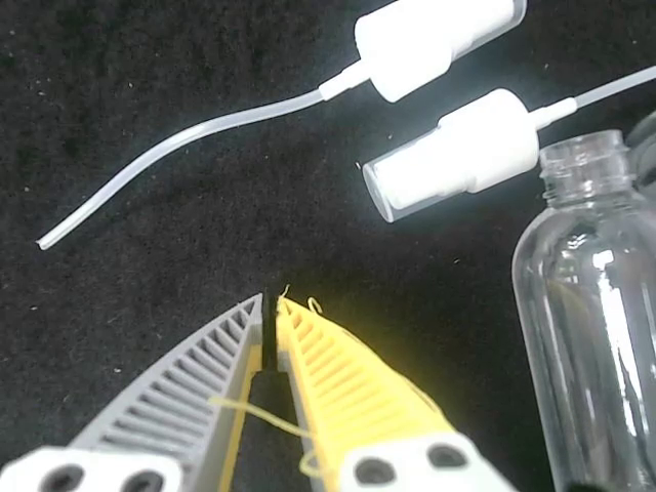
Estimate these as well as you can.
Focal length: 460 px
what depth is the spot at pixel [140, 182] at
A rough figure will do. Say it as you would aloud.
Seven inches
depth from camera for the spot at pixel [161, 347]
A rough figure will do. Say it as you would aloud.
Seven inches
From the camera's point of view, which is nearer: the spot at pixel [513, 131] or the spot at pixel [514, 333]?
The spot at pixel [513, 131]
For this image, determine the depth of the spot at pixel [171, 35]. A rough figure will do. Say it as you would aloud.
Seven inches
Give me the range from the camera to the spot at pixel [587, 30]. A rough figure will do. Say it as you would aloud.
Six inches
